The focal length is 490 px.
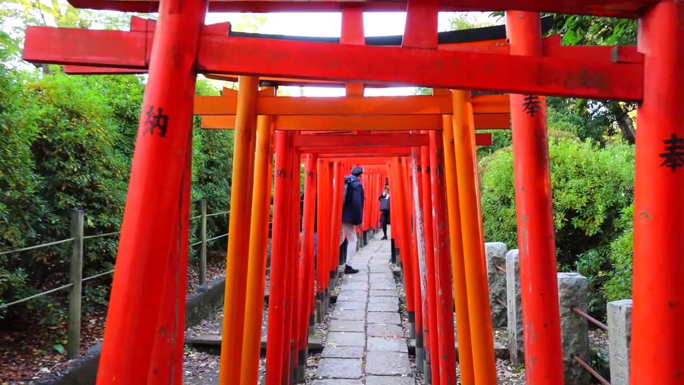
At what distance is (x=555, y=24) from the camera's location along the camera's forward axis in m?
4.68

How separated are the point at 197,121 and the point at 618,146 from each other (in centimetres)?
623

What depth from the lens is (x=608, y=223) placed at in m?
5.11

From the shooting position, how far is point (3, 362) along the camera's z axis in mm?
3338

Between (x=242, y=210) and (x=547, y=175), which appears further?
(x=242, y=210)

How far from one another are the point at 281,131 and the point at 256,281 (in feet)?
4.07

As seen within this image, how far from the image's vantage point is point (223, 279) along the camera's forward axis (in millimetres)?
6688

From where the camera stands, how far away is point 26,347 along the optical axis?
3.59 meters

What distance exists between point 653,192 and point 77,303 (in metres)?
3.75

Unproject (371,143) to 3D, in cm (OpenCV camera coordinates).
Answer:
(23, -39, 392)

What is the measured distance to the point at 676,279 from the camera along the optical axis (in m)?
1.35

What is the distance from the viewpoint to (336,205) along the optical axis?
7.35m

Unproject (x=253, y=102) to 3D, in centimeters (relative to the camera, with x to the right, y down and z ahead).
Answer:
(-46, -47, 256)

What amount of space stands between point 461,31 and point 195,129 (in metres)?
5.39

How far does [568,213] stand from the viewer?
5336 mm

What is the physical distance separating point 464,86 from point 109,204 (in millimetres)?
3868

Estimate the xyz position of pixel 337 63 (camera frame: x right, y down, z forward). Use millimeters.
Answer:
(-12, -382, 1446)

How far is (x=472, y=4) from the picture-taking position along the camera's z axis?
4.99 feet

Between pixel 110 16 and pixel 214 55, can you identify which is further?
pixel 110 16

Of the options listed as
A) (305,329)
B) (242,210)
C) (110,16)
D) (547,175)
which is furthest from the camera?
(110,16)

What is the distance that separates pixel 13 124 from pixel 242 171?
6.05 ft

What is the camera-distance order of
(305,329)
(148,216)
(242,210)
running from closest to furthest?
1. (148,216)
2. (242,210)
3. (305,329)

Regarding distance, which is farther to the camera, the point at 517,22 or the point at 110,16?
the point at 110,16
